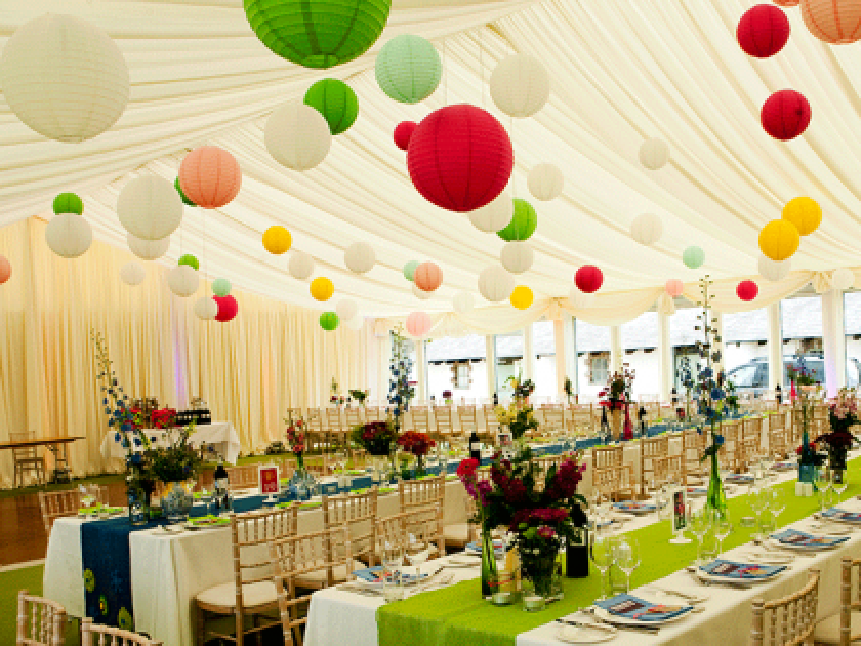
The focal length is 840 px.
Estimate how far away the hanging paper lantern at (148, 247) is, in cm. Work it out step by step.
Opposite edges: (127, 242), (170, 244)
True size ≈ 38.0 cm
Size in the image = sqrt((170 - 127)^2 + (244 - 242)^2) = 43 px
Depth = focal length * true size / size in the image = 840 * 38.0 / 43 = 742.3 cm
